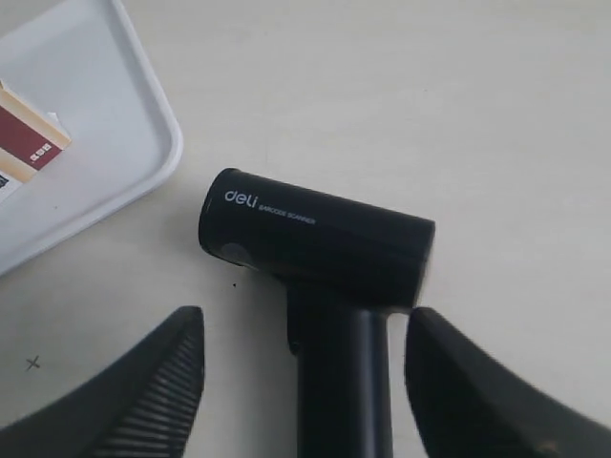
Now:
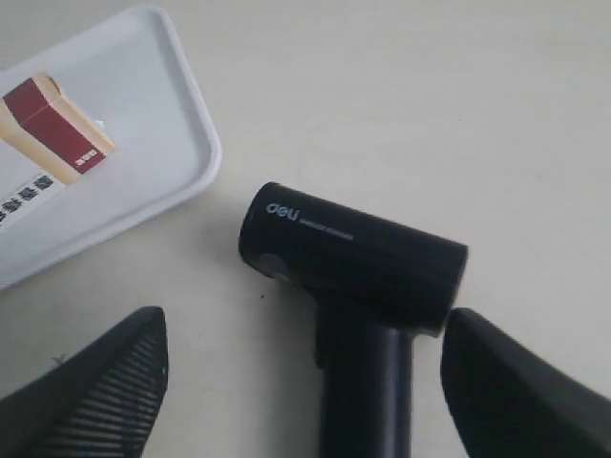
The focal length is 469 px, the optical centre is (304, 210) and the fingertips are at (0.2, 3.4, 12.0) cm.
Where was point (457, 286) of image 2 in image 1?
[425, 263]
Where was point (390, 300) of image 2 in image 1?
[360, 281]
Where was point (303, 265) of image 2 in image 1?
[267, 253]
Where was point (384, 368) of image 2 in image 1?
[358, 353]
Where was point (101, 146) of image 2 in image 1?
[56, 140]
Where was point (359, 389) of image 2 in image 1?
[334, 375]
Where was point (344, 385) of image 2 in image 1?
[319, 372]
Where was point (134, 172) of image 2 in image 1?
[92, 164]
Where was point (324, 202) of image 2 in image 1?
[284, 186]
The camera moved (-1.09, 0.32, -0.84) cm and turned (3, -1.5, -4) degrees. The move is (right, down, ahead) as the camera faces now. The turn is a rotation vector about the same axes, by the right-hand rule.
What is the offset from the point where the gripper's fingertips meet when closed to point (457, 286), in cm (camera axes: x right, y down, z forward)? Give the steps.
Match in image 1: (425, 263)
Lens distortion: small
Without the rotation = (425, 263) rotated by (-3, 1.5, 4) degrees = (434, 297)
Shift in x = 434 - 457 = -23 px
Pixels from centre = 434 - 304 = 130 px
Depth = (focal length · move right - pixels from centre · move ahead) / shift = (469 · (-1.09) - 130 · (-0.84)) / (-23) = (-511.21 - (-109.2)) / (-23) = -402.01 / (-23) = 17.5 cm
Right of the camera = (x - centre x) · depth / focal length = (457 - 304) · 17.5 / 469 = 5.7 cm
Down from the camera = (y - centre y) · depth / focal length = (286 - 210) · 17.5 / 469 = 2.8 cm
Offset = (right, down, depth) - fingertips = (5.7, 2.8, 17.5) - (0.2, 3.4, 12.0) = (5.5, -0.6, 5.5) cm
Between the fingers? no
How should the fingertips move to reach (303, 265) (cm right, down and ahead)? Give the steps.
Match in image 1: (267, 253)
Lens distortion: small
Without the rotation = (267, 253) rotated by (-3, 1.5, 4) degrees = (275, 276)
Shift in x = 275 - 303 = -28 px
Pixels from centre = 275 - 304 = -29 px
Depth = (focal length · move right - pixels from centre · move ahead) / shift = (469 · (-1.09) - (-29) · (-0.84)) / (-28) = (-511.21 - 24.36) / (-28) = -535.57 / (-28) = 19.1 cm
Right of the camera = (x - centre x) · depth / focal length = (303 - 304) · 19.1 / 469 = 0.0 cm
Down from the camera = (y - centre y) · depth / focal length = (265 - 210) · 19.1 / 469 = 2.2 cm
Offset = (right, down, depth) - fingertips = (0.0, 2.2, 19.1) - (0.2, 3.4, 12.0) = (-0.2, -1.2, 7.1) cm
Between the fingers? no
